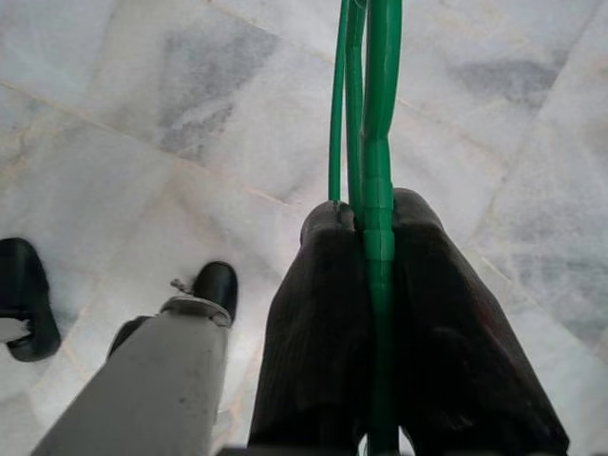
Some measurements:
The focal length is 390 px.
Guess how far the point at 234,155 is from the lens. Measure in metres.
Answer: 0.623 m or so.
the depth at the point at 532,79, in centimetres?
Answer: Its depth is about 67.3 cm.
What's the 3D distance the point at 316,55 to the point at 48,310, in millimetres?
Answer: About 587 mm.
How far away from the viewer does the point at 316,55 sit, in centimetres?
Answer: Estimated at 63.0 cm.
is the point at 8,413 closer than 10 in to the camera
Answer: no
